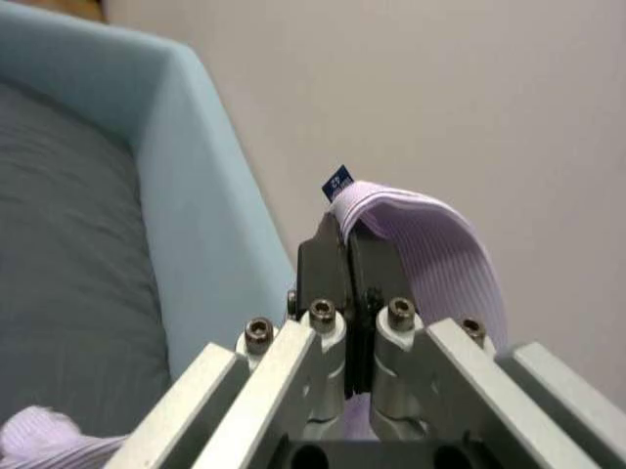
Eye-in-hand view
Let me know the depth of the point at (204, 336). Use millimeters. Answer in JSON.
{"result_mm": 813}
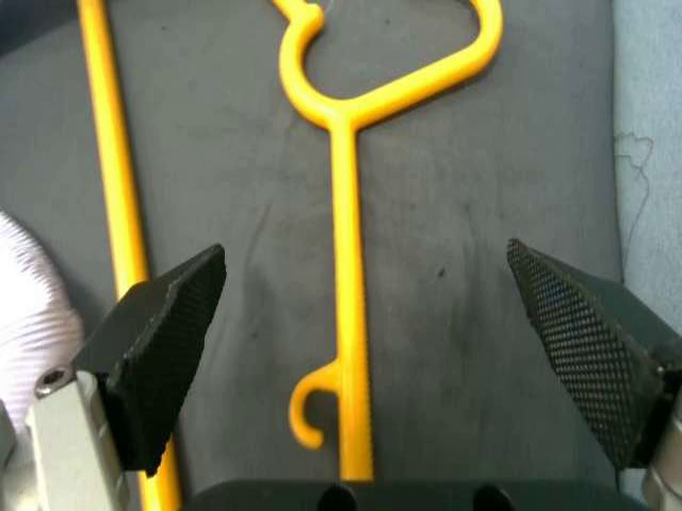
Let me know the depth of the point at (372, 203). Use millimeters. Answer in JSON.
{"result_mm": 179}
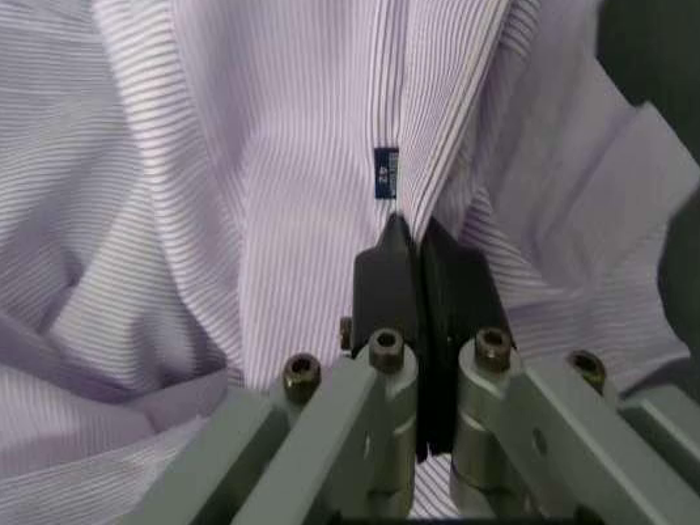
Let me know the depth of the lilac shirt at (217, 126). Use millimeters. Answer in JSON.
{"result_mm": 166}
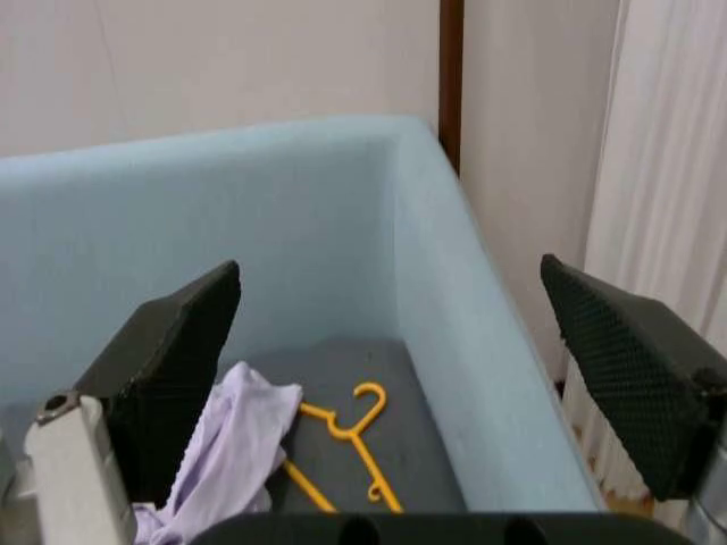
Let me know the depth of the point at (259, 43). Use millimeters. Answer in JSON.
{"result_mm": 710}
